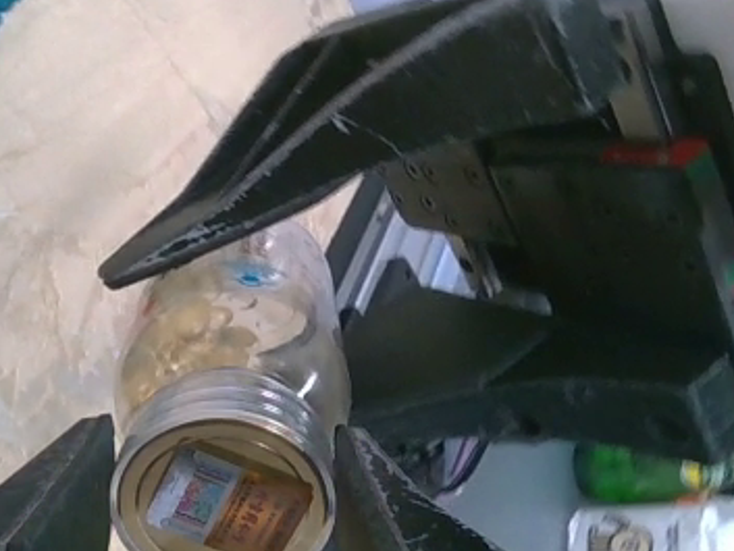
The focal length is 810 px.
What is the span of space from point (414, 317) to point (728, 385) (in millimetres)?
83

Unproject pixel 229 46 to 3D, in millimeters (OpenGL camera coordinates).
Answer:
(-81, 133, -472)

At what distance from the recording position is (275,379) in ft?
0.48

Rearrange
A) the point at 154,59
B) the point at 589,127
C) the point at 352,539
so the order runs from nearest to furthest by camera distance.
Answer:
the point at 352,539, the point at 589,127, the point at 154,59

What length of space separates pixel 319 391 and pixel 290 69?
0.295 ft

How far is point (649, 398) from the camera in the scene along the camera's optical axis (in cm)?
16.1

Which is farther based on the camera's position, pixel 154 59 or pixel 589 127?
pixel 154 59

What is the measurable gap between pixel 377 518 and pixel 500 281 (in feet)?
0.42

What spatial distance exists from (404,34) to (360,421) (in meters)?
0.09

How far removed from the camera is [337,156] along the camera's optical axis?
16.2 centimetres

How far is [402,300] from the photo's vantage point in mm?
233

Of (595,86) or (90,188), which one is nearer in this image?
(595,86)

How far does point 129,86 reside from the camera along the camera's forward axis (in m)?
0.39

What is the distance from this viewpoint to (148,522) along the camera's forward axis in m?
0.14

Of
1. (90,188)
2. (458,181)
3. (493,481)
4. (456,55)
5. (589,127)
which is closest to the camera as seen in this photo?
(456,55)

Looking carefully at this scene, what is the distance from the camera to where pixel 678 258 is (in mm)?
155

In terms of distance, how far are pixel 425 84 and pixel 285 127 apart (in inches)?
1.89

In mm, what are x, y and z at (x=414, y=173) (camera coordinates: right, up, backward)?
(12, 26, -213)

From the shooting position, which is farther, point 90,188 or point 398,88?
point 90,188

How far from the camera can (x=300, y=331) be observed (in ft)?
0.53

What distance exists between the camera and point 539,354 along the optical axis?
0.602ft

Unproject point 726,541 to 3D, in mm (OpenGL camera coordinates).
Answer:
(301, -225, -711)
